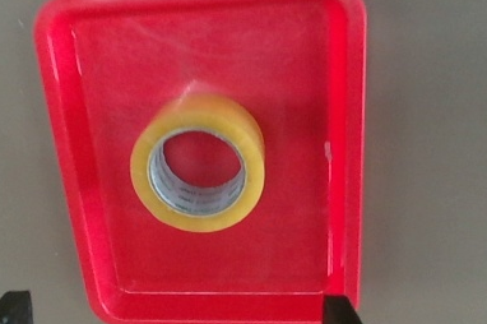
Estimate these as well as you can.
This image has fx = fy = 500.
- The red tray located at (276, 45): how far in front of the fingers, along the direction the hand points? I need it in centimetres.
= 26.1
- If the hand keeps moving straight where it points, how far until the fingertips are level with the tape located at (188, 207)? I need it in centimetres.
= 26.5
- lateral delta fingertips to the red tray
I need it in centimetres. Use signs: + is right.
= 6.4
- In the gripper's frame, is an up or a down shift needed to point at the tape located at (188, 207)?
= down
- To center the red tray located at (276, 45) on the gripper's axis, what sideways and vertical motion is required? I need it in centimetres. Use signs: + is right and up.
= [6.4, 9.8]
